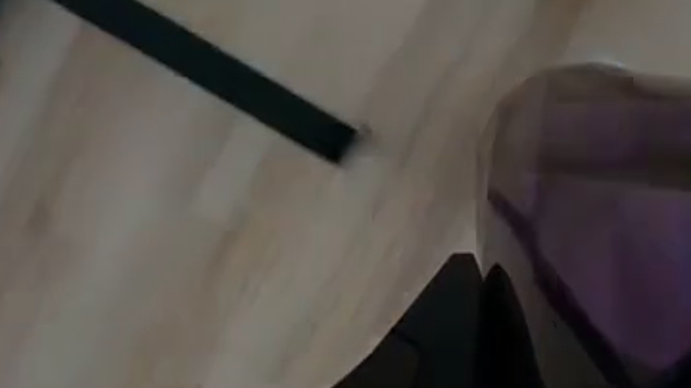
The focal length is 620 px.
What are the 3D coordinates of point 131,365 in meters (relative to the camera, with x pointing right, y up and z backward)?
(-0.112, -0.091, -0.352)

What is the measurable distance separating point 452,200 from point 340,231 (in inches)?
2.46

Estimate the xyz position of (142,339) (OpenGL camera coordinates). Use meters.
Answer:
(-0.106, -0.077, -0.350)

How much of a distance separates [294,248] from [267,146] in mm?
56

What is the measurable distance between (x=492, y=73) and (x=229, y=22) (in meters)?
0.14

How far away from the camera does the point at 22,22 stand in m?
0.34

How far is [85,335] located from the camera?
1.155 ft

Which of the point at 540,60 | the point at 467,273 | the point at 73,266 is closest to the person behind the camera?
the point at 467,273

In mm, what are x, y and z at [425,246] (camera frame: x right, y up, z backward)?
(44, -29, -338)

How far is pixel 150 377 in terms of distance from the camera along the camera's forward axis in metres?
0.35

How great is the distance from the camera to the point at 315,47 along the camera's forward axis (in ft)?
1.09

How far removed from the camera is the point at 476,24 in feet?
1.07

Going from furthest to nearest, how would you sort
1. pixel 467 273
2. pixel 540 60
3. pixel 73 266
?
pixel 73 266 → pixel 540 60 → pixel 467 273

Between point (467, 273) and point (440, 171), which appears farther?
point (440, 171)

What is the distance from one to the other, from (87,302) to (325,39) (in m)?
0.19

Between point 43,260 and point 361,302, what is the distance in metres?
0.17

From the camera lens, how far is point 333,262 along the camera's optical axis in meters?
0.34

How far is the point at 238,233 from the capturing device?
1.125 ft

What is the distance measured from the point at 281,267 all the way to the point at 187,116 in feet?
0.31

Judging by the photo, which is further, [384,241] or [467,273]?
[384,241]

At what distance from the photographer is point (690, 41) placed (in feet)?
1.05

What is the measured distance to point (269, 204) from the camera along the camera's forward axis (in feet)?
1.12
